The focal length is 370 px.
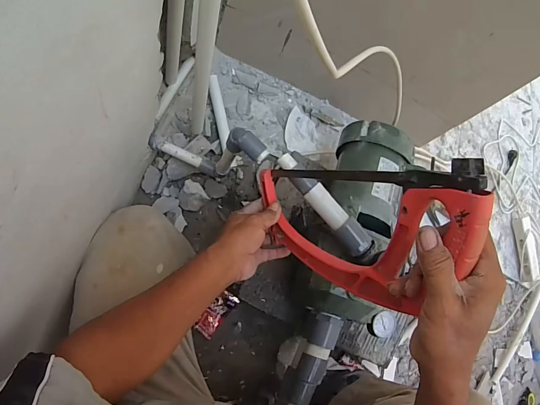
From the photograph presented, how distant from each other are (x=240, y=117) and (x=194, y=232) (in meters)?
0.288

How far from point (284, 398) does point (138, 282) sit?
1.086ft

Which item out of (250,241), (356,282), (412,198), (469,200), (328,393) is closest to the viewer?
(469,200)

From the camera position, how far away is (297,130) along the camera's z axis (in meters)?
0.882

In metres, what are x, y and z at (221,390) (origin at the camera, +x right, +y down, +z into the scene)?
(-0.101, 0.423, 0.757)

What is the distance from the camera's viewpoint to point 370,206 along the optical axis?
0.624 m

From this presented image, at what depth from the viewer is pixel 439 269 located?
26.0 centimetres

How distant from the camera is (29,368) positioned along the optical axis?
25.3 cm

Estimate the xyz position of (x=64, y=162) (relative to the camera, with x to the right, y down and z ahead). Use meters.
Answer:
(-0.209, -0.042, 0.338)

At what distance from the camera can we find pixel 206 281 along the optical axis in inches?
17.35

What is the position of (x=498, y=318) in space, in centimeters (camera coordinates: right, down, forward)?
(70.9, 34.7, 94.7)

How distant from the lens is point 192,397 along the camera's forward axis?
1.540 ft

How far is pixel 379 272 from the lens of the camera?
36.6cm

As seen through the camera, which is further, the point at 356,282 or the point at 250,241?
the point at 250,241

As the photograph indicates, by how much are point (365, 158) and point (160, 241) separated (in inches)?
15.18

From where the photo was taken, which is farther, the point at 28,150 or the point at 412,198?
the point at 412,198

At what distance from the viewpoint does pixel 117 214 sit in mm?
602

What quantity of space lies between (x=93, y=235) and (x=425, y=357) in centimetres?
52.2

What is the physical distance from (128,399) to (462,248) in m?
0.421

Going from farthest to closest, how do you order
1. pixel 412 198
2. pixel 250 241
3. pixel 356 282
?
pixel 250 241 → pixel 356 282 → pixel 412 198

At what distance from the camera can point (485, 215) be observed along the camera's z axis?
0.813 feet

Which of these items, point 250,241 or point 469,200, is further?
point 250,241

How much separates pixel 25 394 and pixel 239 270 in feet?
1.009
